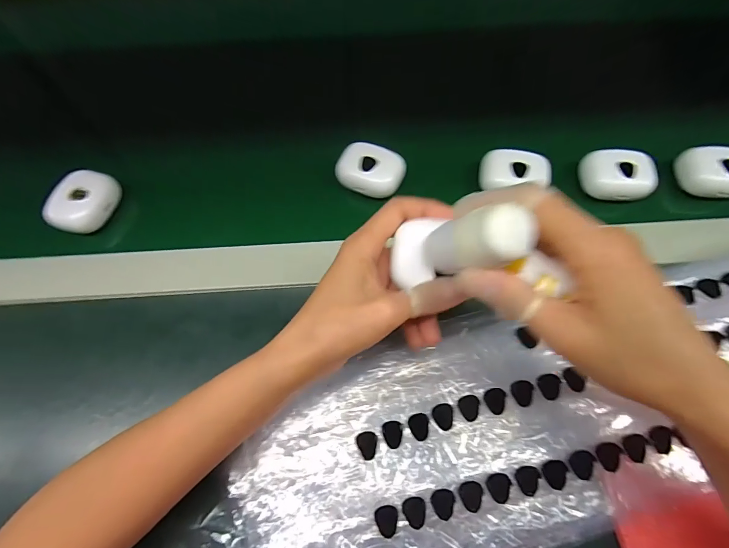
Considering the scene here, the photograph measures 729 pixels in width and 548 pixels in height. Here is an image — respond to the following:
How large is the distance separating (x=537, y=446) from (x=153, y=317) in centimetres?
30.7

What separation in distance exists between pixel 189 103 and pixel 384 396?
76.6 centimetres

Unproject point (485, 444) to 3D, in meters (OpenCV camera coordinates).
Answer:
(0.083, 0.117, 0.249)

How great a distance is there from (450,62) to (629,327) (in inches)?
33.85

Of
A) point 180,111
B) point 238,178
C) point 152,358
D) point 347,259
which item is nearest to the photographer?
point 347,259

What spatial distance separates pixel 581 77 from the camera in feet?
2.46

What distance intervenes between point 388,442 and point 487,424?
7.0cm

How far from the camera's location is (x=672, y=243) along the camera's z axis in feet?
0.88

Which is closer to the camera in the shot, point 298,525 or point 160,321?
point 298,525

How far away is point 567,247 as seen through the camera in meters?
0.16

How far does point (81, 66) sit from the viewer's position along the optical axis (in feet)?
2.06

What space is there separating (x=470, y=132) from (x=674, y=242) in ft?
2.33

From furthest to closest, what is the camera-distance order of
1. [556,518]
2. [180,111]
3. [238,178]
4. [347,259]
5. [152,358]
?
[238,178] > [180,111] > [152,358] > [556,518] > [347,259]

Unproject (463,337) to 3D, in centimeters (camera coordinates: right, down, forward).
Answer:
(7.7, 5.0, 28.4)

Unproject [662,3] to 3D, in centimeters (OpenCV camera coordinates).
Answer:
(51.1, -46.3, 62.2)

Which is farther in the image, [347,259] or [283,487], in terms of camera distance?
[283,487]

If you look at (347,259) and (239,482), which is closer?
(347,259)

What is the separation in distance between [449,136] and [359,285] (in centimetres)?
82.8

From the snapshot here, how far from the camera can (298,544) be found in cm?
23.4

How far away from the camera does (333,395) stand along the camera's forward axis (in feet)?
0.88

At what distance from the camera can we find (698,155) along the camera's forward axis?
330 millimetres

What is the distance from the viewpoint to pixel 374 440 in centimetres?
25.2

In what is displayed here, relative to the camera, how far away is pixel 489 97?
84.6 cm
